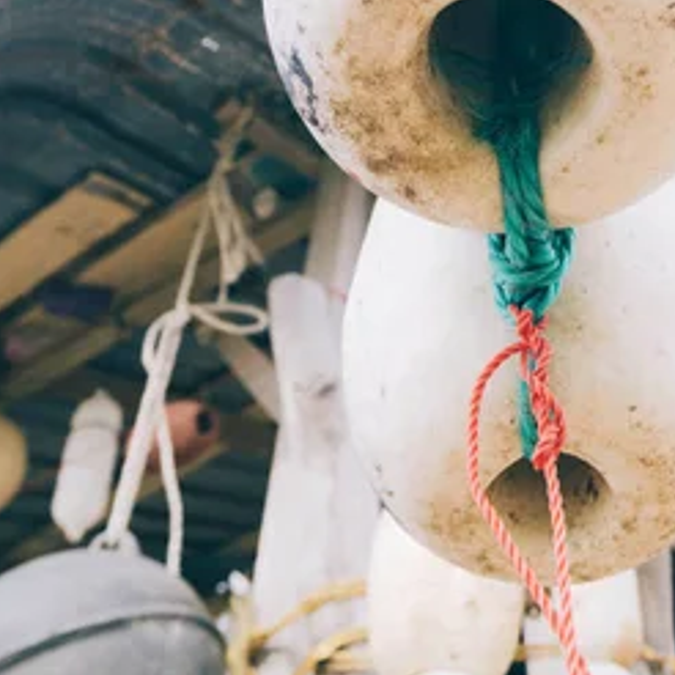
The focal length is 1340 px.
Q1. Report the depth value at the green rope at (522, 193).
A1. 42.4 cm

